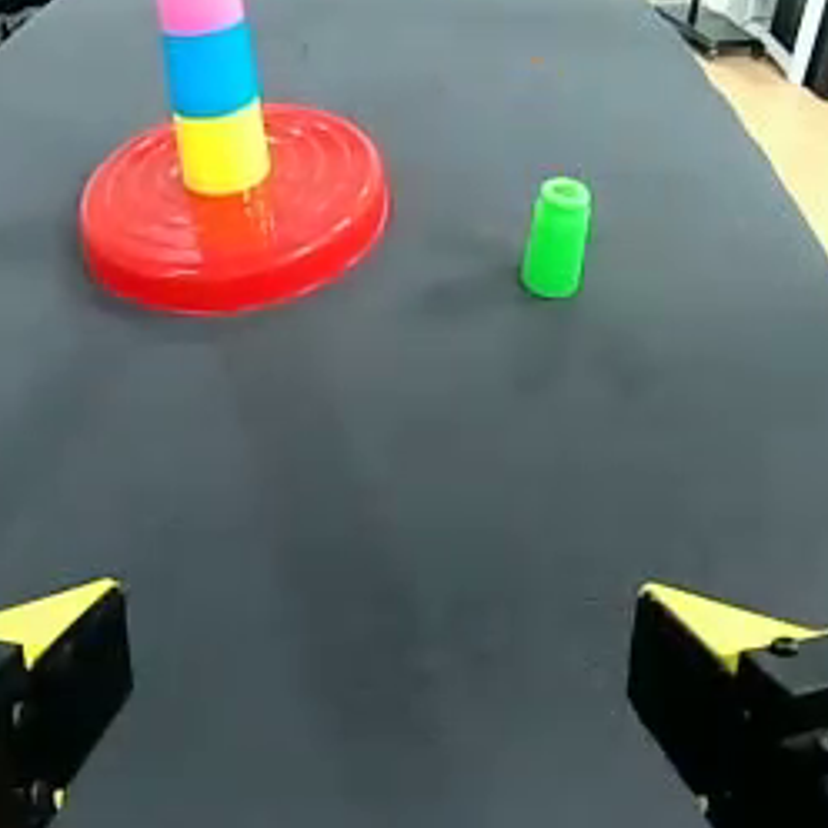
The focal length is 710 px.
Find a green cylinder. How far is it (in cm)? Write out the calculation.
Pixel: (555, 248)
Endpoints: (545, 298), (569, 177)
Size in the image = √((569 - 545)² + (298 - 177)²) = 123 px
Real size ≈ 5.9 cm
Distance from the camera = focal length × real size / size in the image = 710 × 5.9 / 123 = 34.1 cm
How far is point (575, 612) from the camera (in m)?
0.221
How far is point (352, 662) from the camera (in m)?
0.212
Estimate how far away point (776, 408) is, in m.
0.281
